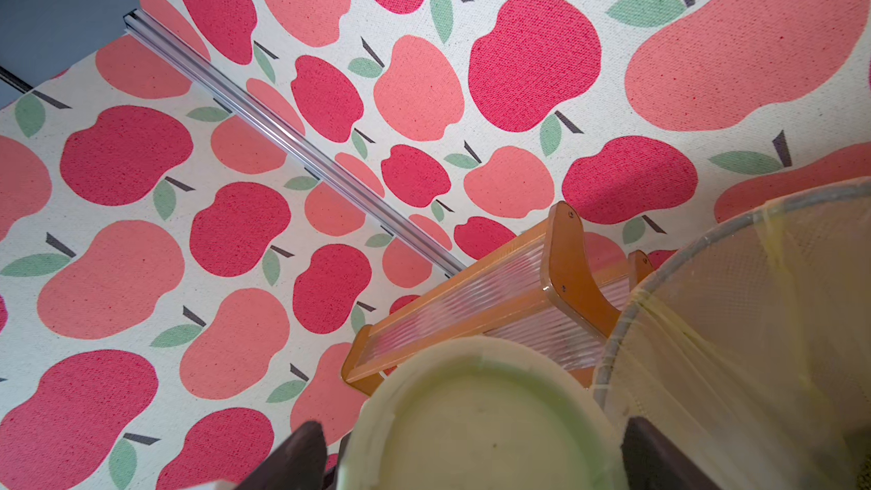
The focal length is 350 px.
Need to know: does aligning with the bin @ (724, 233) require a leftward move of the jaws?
No.
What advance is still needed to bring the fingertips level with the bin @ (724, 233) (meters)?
0.147
